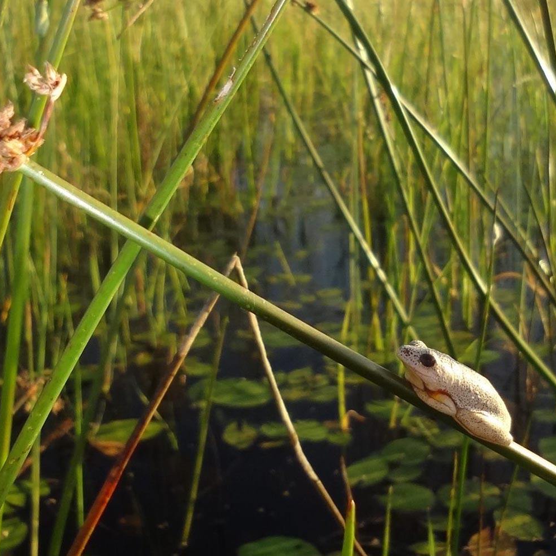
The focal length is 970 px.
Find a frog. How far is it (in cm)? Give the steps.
Pixel: (457, 392)
Endpoints: (401, 347), (511, 437)
Span in pixels = √((511 - 401)² + (437 - 347)²) = 142 px
Physical span ≈ 2.7 cm
Depth = focal length × physical span / span in pixels = 970 × 2.7 / 142 = 18.4 cm
